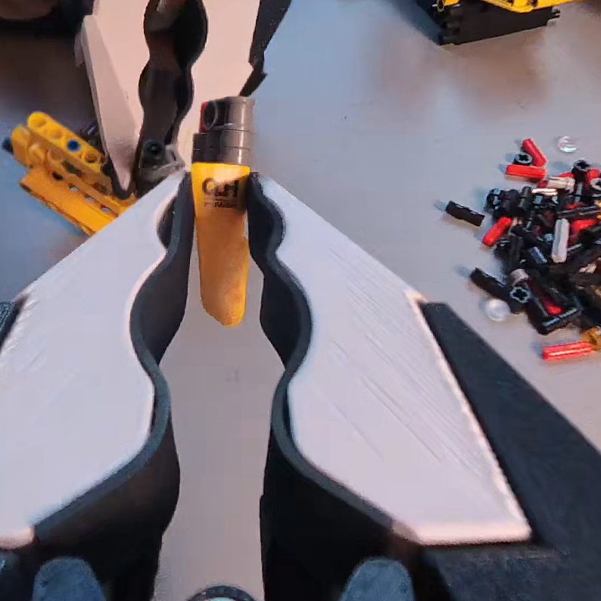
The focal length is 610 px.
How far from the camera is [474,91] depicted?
320mm

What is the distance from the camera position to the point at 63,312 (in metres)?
0.090

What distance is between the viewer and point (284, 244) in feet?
0.358

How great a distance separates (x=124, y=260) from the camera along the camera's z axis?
0.100 meters

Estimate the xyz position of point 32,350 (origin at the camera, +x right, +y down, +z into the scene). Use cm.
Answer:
(-3.8, 0.7, 8.3)

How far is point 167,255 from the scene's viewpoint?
0.337 ft

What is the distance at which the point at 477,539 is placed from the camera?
6.9 cm

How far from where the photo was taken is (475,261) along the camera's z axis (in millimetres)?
257

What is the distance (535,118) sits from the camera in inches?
12.15

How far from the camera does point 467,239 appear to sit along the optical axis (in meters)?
0.263
